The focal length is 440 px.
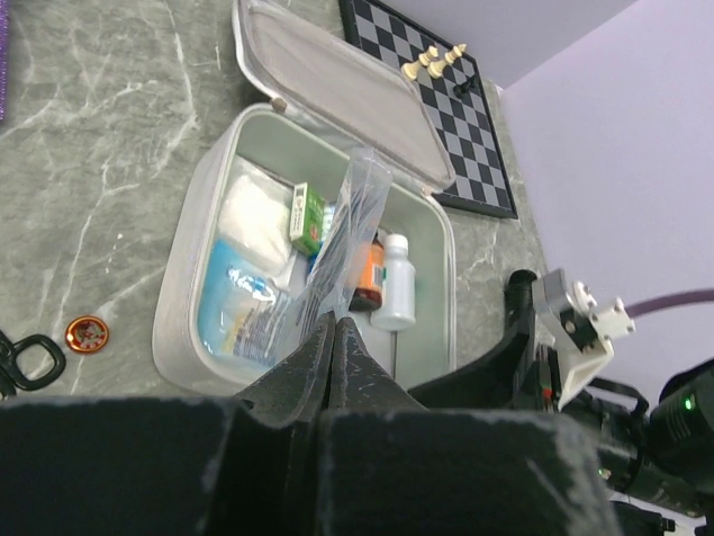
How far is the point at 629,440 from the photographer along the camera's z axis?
283mm

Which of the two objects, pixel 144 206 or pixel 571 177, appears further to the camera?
pixel 571 177

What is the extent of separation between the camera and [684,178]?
0.68m

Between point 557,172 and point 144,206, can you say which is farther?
point 557,172

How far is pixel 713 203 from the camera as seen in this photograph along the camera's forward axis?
0.65m

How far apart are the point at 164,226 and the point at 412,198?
0.24m

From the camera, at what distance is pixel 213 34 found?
1.489 feet

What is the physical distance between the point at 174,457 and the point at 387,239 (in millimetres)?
457

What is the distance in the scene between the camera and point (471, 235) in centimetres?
65.7

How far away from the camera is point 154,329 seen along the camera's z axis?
12.88 inches

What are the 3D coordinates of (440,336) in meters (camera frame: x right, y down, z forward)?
(0.084, 0.069, 0.446)

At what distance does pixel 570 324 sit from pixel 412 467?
262mm

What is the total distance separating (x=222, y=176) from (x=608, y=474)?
13.07 inches

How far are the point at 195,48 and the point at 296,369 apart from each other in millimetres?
440

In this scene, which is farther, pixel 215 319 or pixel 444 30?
pixel 444 30

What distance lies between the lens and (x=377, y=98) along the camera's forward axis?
0.50 metres

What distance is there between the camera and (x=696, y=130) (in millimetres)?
665

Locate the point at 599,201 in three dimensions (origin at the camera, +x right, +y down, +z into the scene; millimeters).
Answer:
(424, -117, 764)

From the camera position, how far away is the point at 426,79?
668 mm

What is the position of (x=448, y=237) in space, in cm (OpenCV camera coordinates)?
(9.6, -3.3, 46.7)

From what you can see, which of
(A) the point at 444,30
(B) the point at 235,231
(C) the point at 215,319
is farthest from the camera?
(A) the point at 444,30

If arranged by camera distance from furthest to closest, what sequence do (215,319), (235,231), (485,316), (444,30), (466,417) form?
(444,30) → (485,316) → (235,231) → (215,319) → (466,417)

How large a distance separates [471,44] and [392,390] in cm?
82.8
